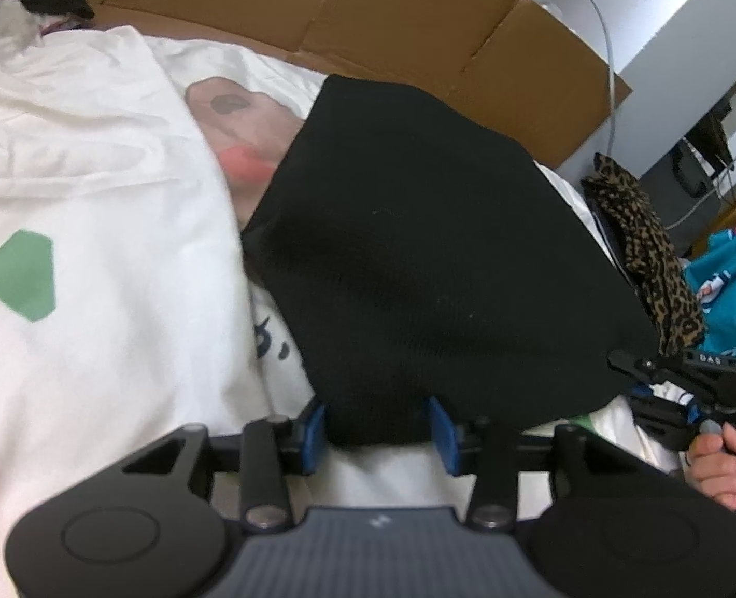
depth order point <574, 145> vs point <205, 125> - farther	Point <574, 145>.
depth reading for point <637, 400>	28 cm.
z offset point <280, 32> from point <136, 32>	18 cm.
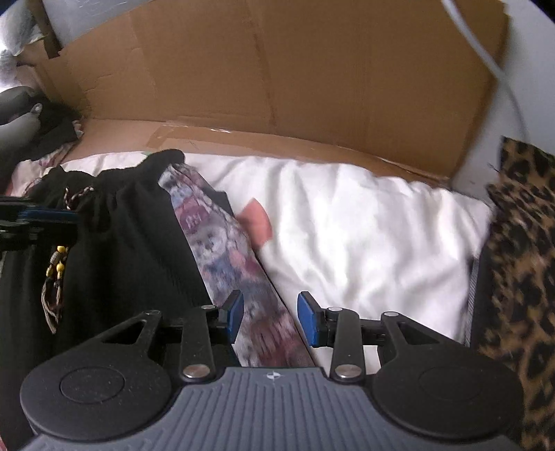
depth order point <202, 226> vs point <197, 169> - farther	Point <197, 169>.
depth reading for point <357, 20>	15 cm.
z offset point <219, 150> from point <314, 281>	13 cm.
